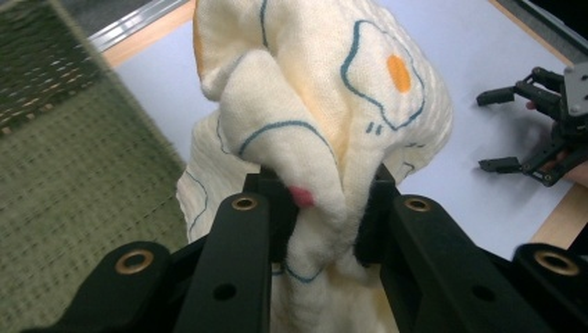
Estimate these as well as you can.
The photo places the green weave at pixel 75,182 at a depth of 0.329 meters.
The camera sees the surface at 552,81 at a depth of 0.354 meters.
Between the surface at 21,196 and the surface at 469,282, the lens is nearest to the surface at 469,282.
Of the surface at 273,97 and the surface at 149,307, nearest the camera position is the surface at 149,307.
